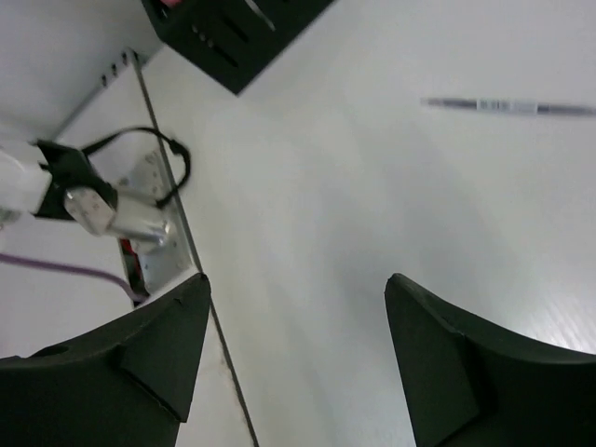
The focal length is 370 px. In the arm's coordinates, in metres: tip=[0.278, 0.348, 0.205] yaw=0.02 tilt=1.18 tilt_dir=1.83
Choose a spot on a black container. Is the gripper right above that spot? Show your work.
Black container: pixel (228, 37)
Spot straight below the gripper: (417, 303)
Offset right in the picture ≈ -0.166 m
Offset up in the picture ≈ 0.297 m
Picture right, in the arm's axes = (cos(yaw), sin(yaw)) = (cos(0.02), sin(0.02)) = (1.000, 0.020)
Picture up, in the arm's axes = (-sin(yaw), cos(yaw)) = (-0.020, 1.000)
Move = offset right * picture right + offset up * picture up = -0.166 * (1.000, 0.020) + 0.297 * (-0.020, 1.000) = (-0.172, 0.294) m
Goal = tip + move = (0.278, 0.348) + (-0.172, 0.294) = (0.106, 0.642) m
Length of the move = sqrt((-0.172)^2 + 0.294^2) = 0.341 m
Lined up (within 0.02 m)? 0.341 >= 0.02, so no
